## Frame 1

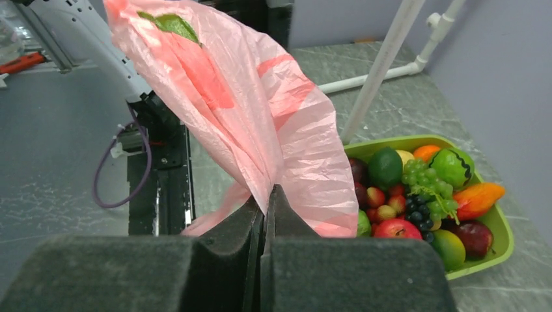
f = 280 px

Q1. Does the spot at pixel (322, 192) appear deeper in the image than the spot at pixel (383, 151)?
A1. Nope

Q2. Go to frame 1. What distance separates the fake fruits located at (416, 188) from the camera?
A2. 0.513 metres

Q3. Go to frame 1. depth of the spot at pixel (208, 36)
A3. 0.132 metres

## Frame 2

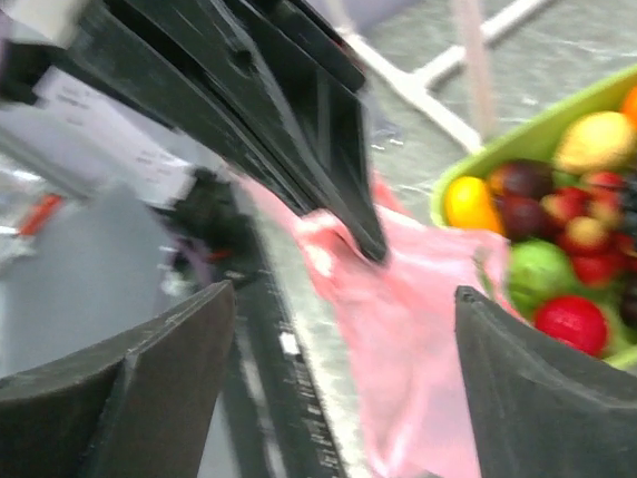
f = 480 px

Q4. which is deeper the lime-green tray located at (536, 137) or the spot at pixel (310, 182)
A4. The lime-green tray located at (536, 137)

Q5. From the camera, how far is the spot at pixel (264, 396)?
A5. 0.614 metres

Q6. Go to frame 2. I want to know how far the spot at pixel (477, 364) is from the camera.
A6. 0.119 metres

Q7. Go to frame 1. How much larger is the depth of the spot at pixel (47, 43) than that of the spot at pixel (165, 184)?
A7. 0.094 metres

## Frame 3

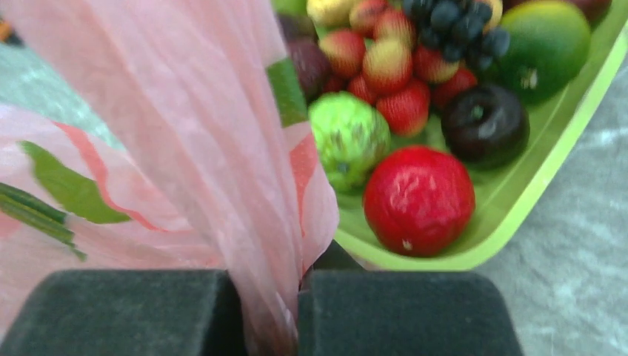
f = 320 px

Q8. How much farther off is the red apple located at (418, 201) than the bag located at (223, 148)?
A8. 0.128 metres

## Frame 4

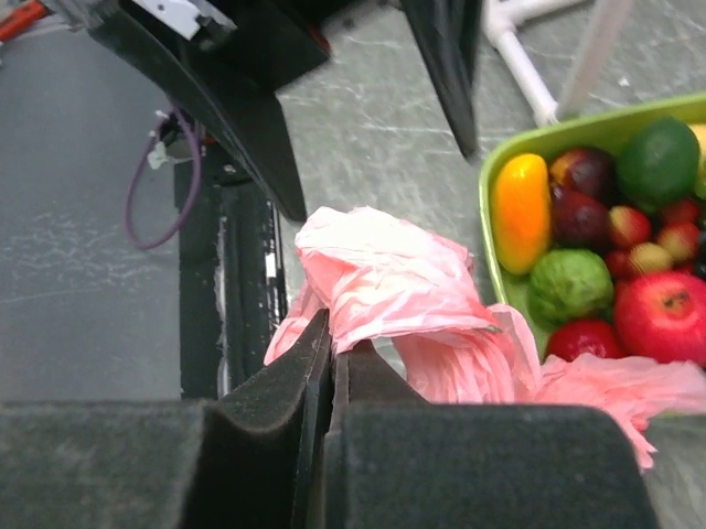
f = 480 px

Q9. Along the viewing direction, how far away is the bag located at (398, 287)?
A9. 0.122 metres

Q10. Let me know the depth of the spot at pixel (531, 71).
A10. 0.556 metres

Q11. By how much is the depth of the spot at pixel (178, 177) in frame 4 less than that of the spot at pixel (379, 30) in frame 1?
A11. 0.303 metres

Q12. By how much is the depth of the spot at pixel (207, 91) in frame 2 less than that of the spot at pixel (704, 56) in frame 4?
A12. 0.387 metres

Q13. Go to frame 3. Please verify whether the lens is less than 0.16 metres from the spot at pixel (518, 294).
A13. Nope

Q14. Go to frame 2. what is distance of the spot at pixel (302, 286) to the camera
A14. 0.671 metres

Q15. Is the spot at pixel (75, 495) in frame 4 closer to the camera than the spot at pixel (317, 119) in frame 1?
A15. Yep

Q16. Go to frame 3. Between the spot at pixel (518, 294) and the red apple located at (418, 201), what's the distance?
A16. 0.117 metres

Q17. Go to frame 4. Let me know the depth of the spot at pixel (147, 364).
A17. 0.540 metres

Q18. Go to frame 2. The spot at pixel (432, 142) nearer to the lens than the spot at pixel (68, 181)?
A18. Yep

